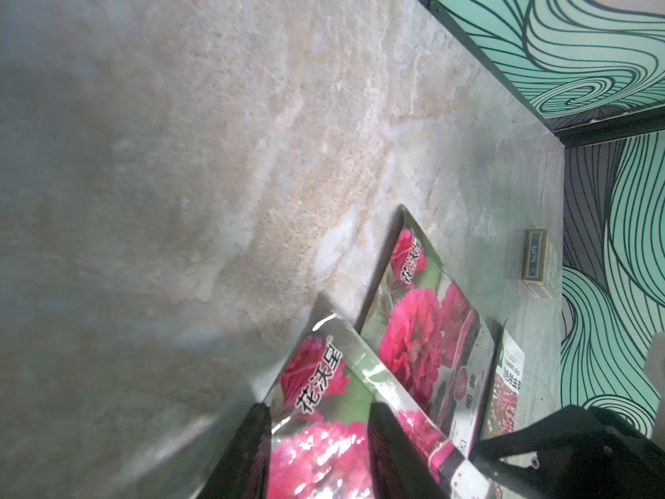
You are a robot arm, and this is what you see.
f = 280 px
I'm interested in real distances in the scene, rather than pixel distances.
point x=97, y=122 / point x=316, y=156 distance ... 7 centimeters.
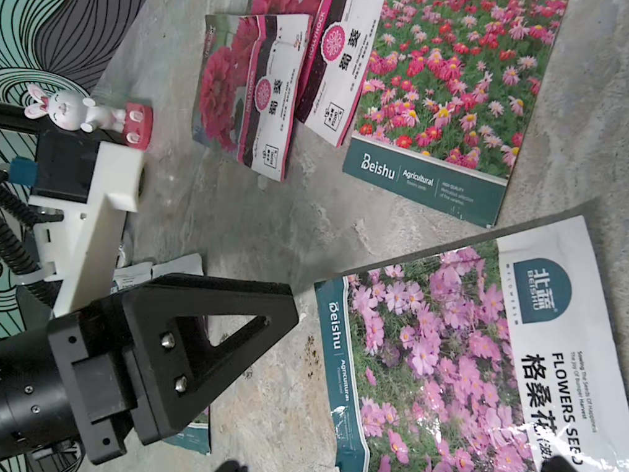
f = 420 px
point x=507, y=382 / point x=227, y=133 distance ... 30 centimeters.
